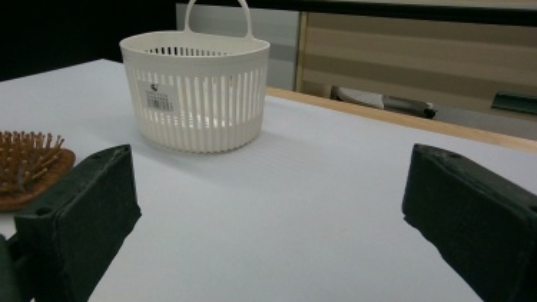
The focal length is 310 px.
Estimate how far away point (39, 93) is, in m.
0.480
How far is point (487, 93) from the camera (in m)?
1.177
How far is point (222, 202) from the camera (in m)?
0.253
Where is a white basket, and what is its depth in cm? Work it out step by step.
Pixel: (195, 99)
Edges: (129, 86), (268, 56)
Size in pixels = √((268 − 129)² + (86 − 56)²) = 142 px
Physical size ≈ 14.4 cm
Distance from the camera = focal length × physical size ÷ size in pixels = 310 × 14.4 ÷ 142 = 31.4 cm
